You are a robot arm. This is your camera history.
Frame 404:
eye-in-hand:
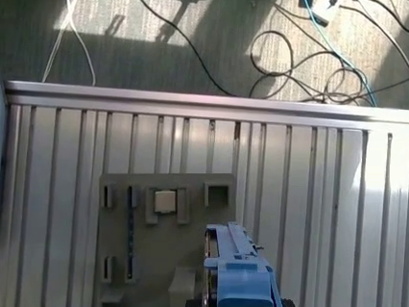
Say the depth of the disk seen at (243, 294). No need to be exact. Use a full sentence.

Relative to the camera, the disk seen at (243, 294) sits at a depth of 5 inches.

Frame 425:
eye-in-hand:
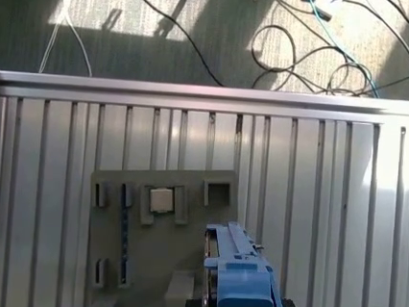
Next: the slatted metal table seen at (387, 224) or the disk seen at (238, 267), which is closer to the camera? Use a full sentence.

Between the disk seen at (238, 267) and the slatted metal table seen at (387, 224), the nearer to the camera turns out to be the disk.

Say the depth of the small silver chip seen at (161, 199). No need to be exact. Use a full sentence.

The camera sees the small silver chip seen at (161, 199) at a depth of 21 inches.

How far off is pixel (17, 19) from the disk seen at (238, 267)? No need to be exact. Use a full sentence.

Between the disk seen at (238, 267) and pixel (17, 19), the distance is 62 inches.

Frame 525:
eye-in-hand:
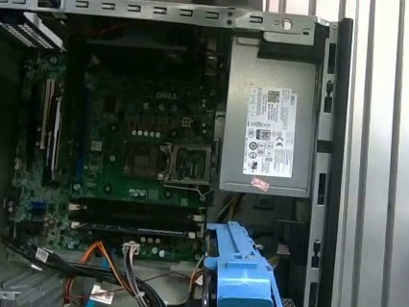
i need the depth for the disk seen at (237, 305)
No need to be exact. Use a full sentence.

In camera coordinates, the disk seen at (237, 305) has a depth of 5 inches.

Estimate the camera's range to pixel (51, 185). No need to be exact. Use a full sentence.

Pixel (51, 185) has a depth from the camera of 19 inches.

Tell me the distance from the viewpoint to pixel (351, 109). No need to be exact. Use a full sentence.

Pixel (351, 109) lies at roughly 20 inches from the camera.

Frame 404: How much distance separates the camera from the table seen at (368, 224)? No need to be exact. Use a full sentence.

The depth at the table seen at (368, 224) is 23 inches.

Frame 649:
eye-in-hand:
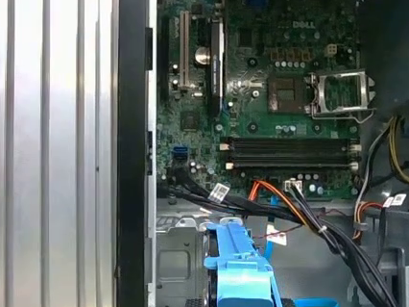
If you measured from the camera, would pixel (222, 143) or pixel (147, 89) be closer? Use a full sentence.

Looking at pixel (222, 143) and pixel (147, 89), what sits nearer the lens is pixel (147, 89).

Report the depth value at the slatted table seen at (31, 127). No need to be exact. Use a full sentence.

The distance between the lens and the slatted table seen at (31, 127) is 17 inches.

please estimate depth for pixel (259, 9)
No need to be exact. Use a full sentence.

Along the camera's viewing axis, pixel (259, 9) is 18 inches out.

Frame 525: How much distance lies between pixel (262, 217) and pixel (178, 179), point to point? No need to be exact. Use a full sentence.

The straight-line distance between pixel (262, 217) and pixel (178, 179) is 5 inches.

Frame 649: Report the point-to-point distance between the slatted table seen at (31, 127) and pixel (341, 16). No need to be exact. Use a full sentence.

The distance separating the slatted table seen at (31, 127) and pixel (341, 16) is roughly 15 inches.

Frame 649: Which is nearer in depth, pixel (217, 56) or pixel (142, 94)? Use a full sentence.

Weighing pixel (217, 56) against pixel (142, 94) for camera distance, the nearer is pixel (142, 94).

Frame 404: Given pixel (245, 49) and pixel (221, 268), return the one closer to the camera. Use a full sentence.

Out of pixel (245, 49) and pixel (221, 268), closest to the camera is pixel (221, 268).

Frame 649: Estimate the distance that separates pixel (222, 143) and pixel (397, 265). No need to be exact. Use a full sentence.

The actual distance between pixel (222, 143) and pixel (397, 265) is close to 8 inches.

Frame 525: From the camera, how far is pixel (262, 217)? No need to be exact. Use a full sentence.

Relative to the camera, pixel (262, 217) sits at a depth of 19 inches.

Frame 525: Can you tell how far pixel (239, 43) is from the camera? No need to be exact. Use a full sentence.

The photo places pixel (239, 43) at a depth of 13 inches.

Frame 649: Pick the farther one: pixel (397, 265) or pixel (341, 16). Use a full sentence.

Seen from the camera, of pixel (397, 265) and pixel (341, 16) the further one is pixel (341, 16).

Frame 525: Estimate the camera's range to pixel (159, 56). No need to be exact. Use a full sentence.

The camera is separated from pixel (159, 56) by 14 inches.

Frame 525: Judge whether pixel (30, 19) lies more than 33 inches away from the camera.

no

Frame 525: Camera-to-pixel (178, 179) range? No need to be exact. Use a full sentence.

Pixel (178, 179) appears at a camera distance of 18 inches.

